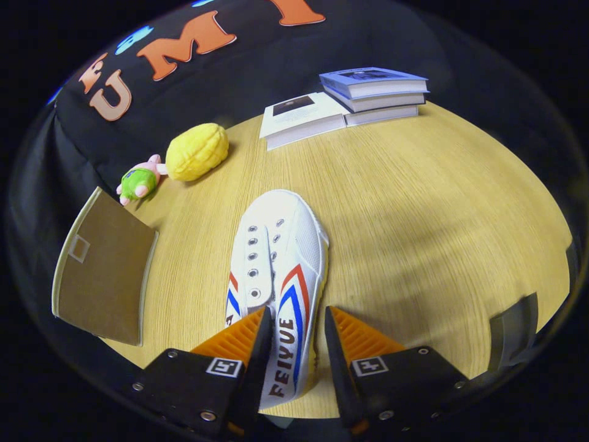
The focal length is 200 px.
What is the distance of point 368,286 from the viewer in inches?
6.15

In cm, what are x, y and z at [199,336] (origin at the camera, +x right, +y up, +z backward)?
(-11.1, -15.0, -17.6)

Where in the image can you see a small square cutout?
[79,248]

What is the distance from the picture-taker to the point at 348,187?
0.783ft

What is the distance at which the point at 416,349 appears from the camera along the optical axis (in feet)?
0.200

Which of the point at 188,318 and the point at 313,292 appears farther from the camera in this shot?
the point at 188,318

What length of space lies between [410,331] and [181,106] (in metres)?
0.939

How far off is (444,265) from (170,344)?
33.2 centimetres

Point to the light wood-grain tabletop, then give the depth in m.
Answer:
(422, 202), 0.186 m

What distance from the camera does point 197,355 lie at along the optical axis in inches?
2.59

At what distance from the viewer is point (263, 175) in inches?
12.56

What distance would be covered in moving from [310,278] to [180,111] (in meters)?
0.855

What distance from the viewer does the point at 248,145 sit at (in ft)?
1.388

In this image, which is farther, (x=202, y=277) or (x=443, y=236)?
(x=202, y=277)

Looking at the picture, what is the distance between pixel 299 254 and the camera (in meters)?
0.158

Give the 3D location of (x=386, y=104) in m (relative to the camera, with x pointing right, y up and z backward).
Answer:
(0.163, 0.244, -0.275)

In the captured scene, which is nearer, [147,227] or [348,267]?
[348,267]

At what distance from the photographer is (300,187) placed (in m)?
0.268

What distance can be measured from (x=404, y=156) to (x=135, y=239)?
0.464 metres
